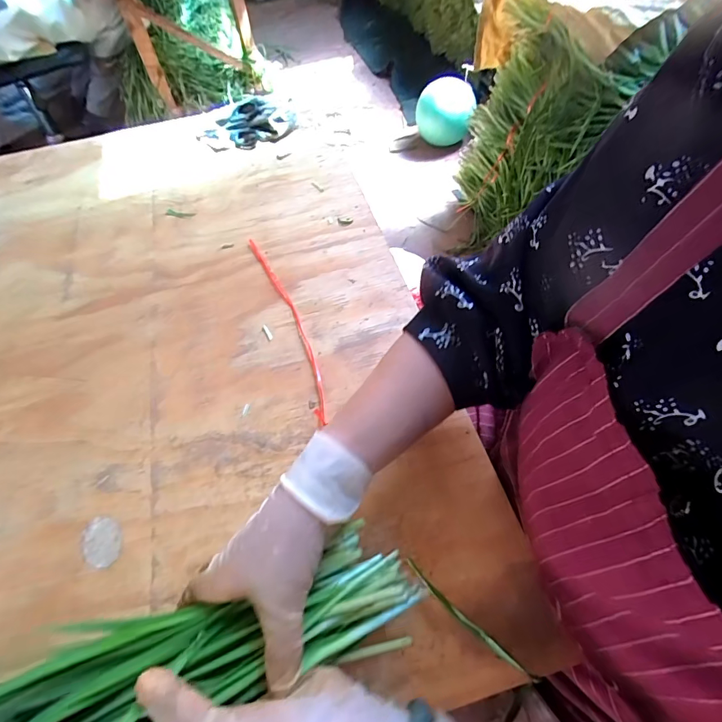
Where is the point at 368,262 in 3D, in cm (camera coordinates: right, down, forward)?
(1.0, -12.7, 53.2)

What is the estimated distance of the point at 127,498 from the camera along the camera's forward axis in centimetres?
38.1

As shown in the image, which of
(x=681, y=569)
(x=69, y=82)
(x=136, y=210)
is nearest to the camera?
(x=681, y=569)

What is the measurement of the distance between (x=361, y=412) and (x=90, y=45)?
1.87 meters

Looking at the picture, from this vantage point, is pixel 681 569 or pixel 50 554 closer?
pixel 681 569

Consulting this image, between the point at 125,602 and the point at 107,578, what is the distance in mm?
28

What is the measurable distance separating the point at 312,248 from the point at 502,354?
0.35m

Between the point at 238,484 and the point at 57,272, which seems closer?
the point at 238,484

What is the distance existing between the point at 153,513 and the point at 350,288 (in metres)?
0.32

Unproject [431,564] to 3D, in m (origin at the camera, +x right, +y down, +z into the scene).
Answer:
(0.058, 0.166, 0.337)

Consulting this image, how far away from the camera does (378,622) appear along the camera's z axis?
0.27 metres

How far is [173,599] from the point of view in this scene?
33.1 cm

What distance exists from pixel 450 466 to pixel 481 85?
194.7 centimetres

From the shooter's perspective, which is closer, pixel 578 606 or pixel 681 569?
pixel 681 569

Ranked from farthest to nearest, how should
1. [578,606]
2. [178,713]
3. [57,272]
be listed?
[57,272], [578,606], [178,713]

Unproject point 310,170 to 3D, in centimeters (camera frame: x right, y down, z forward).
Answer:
(-8.0, -30.3, 65.6)

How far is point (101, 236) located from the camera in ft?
1.93

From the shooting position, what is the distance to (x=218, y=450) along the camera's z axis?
400 millimetres

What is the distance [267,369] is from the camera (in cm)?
44.9

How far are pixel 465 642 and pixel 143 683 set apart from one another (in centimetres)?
21.6

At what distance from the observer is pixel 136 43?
138.0cm

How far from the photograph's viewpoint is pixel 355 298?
497 mm

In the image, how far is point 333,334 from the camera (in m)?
0.47
